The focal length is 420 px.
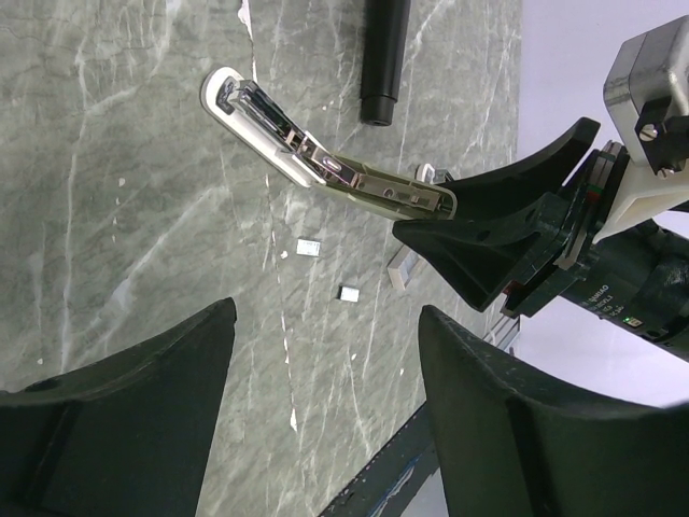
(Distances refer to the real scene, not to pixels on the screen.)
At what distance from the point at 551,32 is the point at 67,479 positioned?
33.97 inches

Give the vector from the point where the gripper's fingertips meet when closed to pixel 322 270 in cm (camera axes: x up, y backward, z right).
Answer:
(1.0, -20.6, -1.1)

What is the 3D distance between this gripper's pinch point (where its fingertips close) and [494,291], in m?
0.134

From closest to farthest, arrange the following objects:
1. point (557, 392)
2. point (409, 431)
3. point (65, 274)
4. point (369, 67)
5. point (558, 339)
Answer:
point (557, 392), point (65, 274), point (369, 67), point (409, 431), point (558, 339)

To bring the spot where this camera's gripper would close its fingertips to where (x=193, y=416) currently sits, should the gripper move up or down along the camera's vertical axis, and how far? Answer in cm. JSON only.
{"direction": "down", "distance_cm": 2.3}

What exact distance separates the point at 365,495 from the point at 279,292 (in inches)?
10.90

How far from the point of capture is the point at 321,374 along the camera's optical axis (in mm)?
370

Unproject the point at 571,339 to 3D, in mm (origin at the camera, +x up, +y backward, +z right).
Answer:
(-155, -823, 449)

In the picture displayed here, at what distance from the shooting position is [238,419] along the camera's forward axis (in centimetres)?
30.0

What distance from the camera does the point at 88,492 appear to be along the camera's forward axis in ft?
0.226

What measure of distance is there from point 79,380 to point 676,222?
2.738 ft

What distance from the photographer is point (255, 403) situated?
0.312 m

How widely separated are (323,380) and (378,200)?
17.6cm

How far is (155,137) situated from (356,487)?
388mm

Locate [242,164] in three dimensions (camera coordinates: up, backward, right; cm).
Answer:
(6.4, -27.8, -6.6)

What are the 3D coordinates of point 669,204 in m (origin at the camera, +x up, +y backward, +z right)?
(0.023, -0.167, 0.130)

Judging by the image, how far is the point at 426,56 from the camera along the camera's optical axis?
454 millimetres

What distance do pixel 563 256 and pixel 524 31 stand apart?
2.247 ft

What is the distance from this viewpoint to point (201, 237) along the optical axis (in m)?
0.260

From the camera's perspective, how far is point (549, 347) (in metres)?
0.854

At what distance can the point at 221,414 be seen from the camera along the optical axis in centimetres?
28.8

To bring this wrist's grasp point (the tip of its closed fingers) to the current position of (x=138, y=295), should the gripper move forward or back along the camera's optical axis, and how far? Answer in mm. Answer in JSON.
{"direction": "forward", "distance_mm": 83}

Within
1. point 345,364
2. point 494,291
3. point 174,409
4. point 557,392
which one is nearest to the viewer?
point 557,392

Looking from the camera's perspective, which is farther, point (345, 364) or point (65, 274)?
point (345, 364)

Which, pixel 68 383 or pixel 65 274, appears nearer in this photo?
pixel 68 383

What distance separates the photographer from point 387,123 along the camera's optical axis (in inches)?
14.50

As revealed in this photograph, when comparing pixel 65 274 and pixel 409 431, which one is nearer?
pixel 65 274
